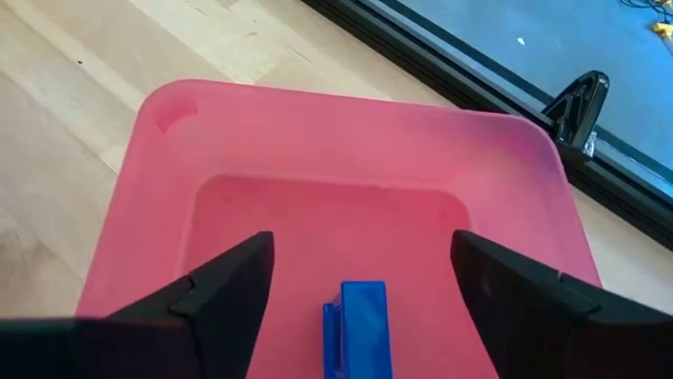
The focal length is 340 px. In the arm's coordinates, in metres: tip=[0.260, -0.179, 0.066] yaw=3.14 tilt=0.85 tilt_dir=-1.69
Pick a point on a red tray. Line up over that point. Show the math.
Red tray: pixel (347, 137)
Spot straight below the gripper: (334, 293)
Gap right in the image ≈ 0.001 m
Gap up in the image ≈ 0.069 m
Image right, in the arm's axes = (cos(yaw), sin(yaw)) = (cos(3.14), sin(3.14)) = (-1.000, 0.002)
Image up, in the arm's axes = (-sin(yaw), cos(yaw)) = (-0.002, -1.000)
Move = gap right · image right + gap up · image up = 0.001 · (-1.000, 0.002) + 0.069 · (-0.002, -1.000) = (-0.001, -0.069) m
Target = tip + move = (0.260, -0.179) + (-0.001, -0.069) = (0.259, -0.248) m
Distance to move = √((-0.001)² + (-0.069)²) = 0.069 m
Already lined up (within 0.02 m)? 0.069 ≥ 0.02, so no
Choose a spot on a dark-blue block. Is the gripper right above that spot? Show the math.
Dark-blue block: pixel (359, 326)
Spot straight below the gripper: (334, 293)
Gap right in the image ≈ 0.000 m
Gap up in the image ≈ -0.022 m
Image right, in the arm's axes = (cos(yaw), sin(yaw)) = (cos(3.14), sin(3.14)) = (-1.000, 0.002)
Image up, in the arm's axes = (-sin(yaw), cos(yaw)) = (-0.002, -1.000)
Move = gap right · image right + gap up · image up = 0.000 · (-1.000, 0.002) + (-0.022) · (-0.002, -1.000) = (0.000, 0.022) m
Target = tip + move = (0.260, -0.179) + (0.000, 0.022) = (0.260, -0.157) m
Distance to move = √(0.000² + 0.022²) = 0.022 m
Lined up (within 0.02 m)? 0.022 ≥ 0.02, so no
